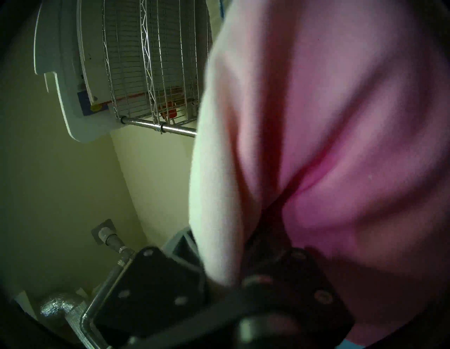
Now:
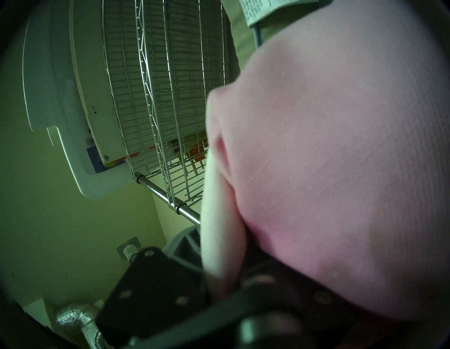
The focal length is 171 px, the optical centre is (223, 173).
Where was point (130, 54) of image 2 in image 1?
[122, 13]
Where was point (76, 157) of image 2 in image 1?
[68, 100]
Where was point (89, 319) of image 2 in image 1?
[72, 306]
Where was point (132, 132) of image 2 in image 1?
[118, 78]
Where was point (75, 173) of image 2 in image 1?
[66, 114]
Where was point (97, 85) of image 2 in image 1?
[94, 37]
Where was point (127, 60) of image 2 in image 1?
[119, 20]
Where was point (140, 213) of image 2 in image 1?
[112, 194]
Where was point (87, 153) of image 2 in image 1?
[77, 97]
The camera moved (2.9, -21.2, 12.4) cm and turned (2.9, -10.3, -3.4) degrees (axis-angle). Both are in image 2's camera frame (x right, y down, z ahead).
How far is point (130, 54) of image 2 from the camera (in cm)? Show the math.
Same point in image 1: (122, 13)
Lens distortion: too large to triangulate
Depth ~ 43.9 cm
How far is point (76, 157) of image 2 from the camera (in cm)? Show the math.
Same point in image 1: (68, 100)
Lens distortion: too large to triangulate
Depth ~ 47.8 cm
